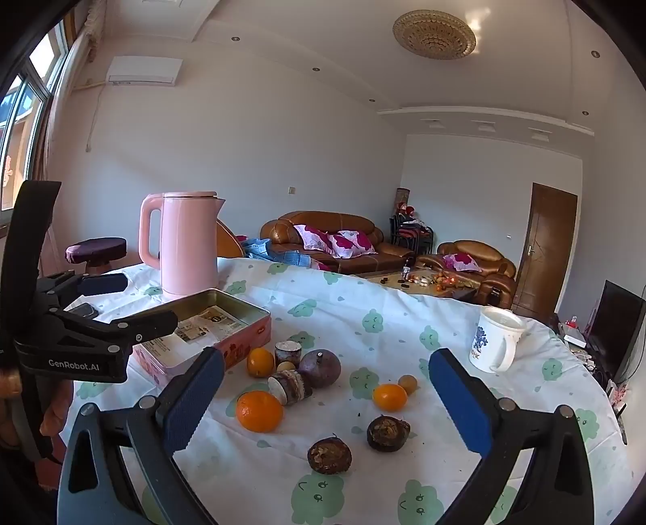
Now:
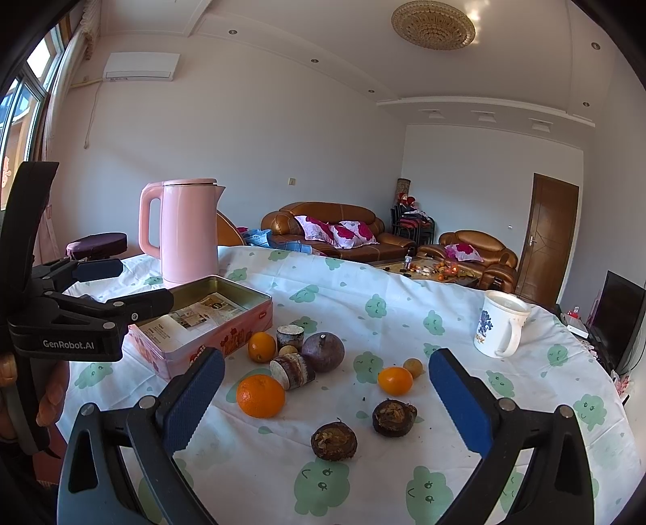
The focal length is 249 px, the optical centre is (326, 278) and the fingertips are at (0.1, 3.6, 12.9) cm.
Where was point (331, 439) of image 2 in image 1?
[327, 454]
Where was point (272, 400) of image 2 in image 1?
[270, 414]
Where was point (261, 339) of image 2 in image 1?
[260, 354]
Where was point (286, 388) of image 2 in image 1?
[283, 403]
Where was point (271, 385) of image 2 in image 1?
[270, 400]
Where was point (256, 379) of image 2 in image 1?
[255, 394]
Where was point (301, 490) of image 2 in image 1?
[298, 501]
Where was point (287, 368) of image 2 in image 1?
[285, 384]
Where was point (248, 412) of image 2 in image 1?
[247, 427]
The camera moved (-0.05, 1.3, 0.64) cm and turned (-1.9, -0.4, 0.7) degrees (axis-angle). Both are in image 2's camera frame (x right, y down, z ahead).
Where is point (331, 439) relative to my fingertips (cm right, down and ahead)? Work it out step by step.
Match in image 1: (327, 454)
Lens distortion: too large to triangulate
Depth by eye ~ 17.6 cm
Right of the camera ~ 0.5 cm
Down from the camera ~ 13.5 cm
Offset = (right, down, depth) - fingertips = (0.5, 13.5, 17.6) - (0.1, 3.6, 12.9) = (0.4, 9.9, 4.7) cm
Is that point where the fingertips would close? no
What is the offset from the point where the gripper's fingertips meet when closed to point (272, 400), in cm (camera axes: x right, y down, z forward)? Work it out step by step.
Match in image 1: (270, 414)
Lens distortion: too large to triangulate
Depth by eye ~ 20.7 cm
Right of the camera ~ -5.0 cm
Down from the camera ~ 11.3 cm
Offset = (right, down, depth) - fingertips = (-5.0, 11.3, 20.7) - (0.1, 3.6, 12.9) = (-5.1, 7.7, 7.8) cm
Is that point where the fingertips would close? no
